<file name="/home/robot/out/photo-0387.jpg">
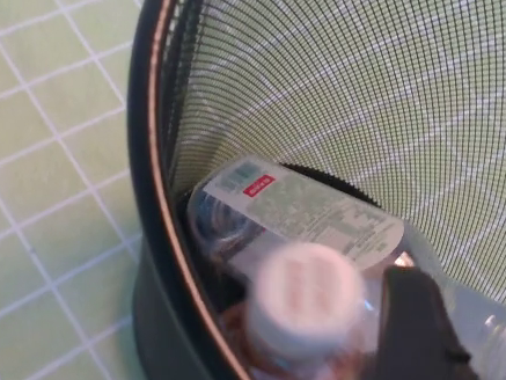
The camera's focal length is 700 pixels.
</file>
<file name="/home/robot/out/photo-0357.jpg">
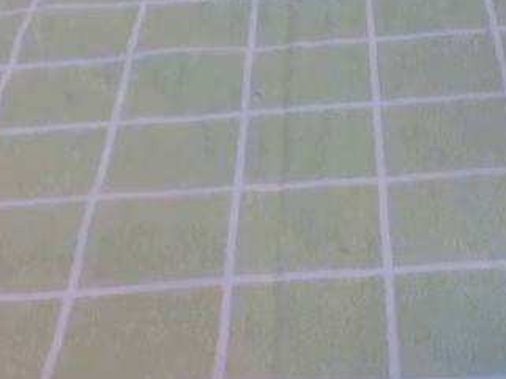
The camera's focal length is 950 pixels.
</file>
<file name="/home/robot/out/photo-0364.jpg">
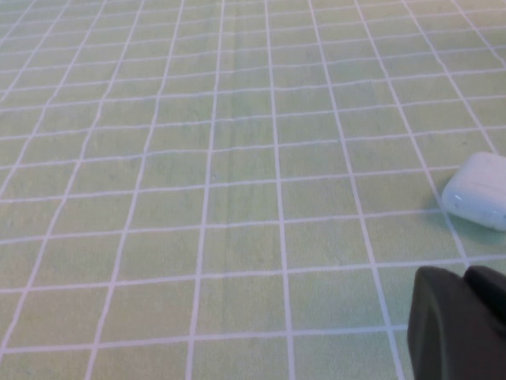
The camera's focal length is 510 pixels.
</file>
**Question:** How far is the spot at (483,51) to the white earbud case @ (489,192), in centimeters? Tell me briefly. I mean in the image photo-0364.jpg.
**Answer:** Looks like 21.3 cm.

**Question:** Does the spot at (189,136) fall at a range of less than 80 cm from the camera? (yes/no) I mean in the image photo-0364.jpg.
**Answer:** Yes

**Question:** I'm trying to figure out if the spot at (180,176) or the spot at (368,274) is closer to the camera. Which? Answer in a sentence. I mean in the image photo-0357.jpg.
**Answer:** It looks like the spot at (368,274) is nearer.

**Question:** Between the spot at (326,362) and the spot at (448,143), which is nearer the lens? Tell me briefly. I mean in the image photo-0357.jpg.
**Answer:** The spot at (326,362).

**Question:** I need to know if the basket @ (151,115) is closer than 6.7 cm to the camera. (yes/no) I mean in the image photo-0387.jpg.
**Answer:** No

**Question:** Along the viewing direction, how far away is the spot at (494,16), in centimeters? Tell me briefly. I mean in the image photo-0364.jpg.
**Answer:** Looks like 49.6 cm.

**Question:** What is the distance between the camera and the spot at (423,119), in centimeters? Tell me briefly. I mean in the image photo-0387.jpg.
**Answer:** Depth: 49.9 cm.

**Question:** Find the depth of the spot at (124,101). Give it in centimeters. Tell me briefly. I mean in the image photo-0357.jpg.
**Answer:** 36.4 cm.

